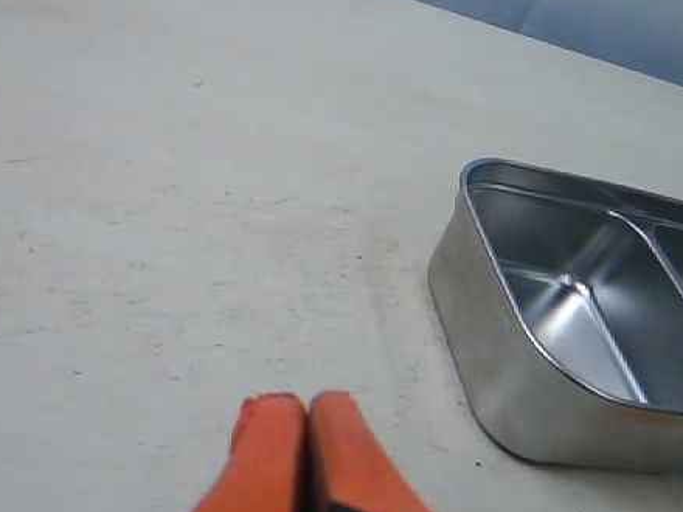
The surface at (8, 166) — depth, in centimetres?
32.9 cm

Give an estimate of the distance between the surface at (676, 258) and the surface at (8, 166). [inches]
13.6 in

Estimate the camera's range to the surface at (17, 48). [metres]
0.390 m

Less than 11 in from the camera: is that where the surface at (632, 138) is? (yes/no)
no

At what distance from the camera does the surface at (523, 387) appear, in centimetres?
30.1 cm

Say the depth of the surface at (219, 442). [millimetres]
274 mm

